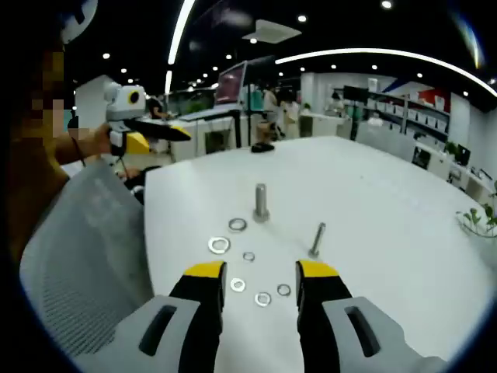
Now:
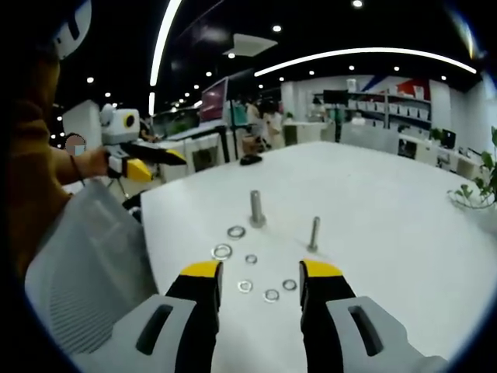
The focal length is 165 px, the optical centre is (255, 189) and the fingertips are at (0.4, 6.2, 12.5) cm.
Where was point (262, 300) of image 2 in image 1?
[254, 302]
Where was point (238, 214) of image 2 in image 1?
[241, 206]
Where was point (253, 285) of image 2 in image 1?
[247, 285]
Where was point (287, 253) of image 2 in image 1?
[287, 254]
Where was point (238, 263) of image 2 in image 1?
[235, 259]
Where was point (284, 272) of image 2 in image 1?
[281, 274]
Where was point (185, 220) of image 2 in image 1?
[187, 205]
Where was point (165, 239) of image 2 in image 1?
[165, 224]
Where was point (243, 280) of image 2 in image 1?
[237, 278]
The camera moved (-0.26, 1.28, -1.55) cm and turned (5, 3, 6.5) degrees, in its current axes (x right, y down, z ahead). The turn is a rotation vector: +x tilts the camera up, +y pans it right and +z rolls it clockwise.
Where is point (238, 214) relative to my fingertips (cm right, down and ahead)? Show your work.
Match in image 1: (241, 206)
Lens distortion: small
Corrected for the turn = (241, 206) rotated by (-5, -3, -6.5) degrees = (235, 223)
Parallax in y = 223 − 214 = 9 px, too small to triangulate
Depth by eye ≈ 34.7 cm
Right of the camera ≈ -3.5 cm
Down from the camera ≈ 5.4 cm
Offset = (right, down, depth) − fingertips = (-3.5, 5.4, 34.7) − (0.4, 6.2, 12.5) = (-3.9, -0.8, 22.2) cm
Between the fingers? no
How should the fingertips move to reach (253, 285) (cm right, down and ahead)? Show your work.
Match in image 1: (247, 285)
Lens distortion: significant, but it mostly cancels in the depth
Corrected for the turn = (247, 285) rotated by (-5, -3, -6.5) degrees = (250, 306)
Parallax in y = 306 − 285 = 21 px
Pixels from centre = 306 − 189 = 117 px
Depth = (focal length × move down − pixels from centre × move ahead) / parallax = (165 × 1.28 − 117 × (-1.55)) / 21 = (211.2 − (-181.35)) / 21 = 392.55 / 21 = 18.7 cm
Right of the camera ≈ -0.2 cm
Down from the camera ≈ 12.4 cm
Offset = (right, down, depth) − fingertips = (-0.2, 12.4, 18.7) − (0.4, 6.2, 12.5) = (-0.6, 6.2, 6.2) cm
Between the fingers? no
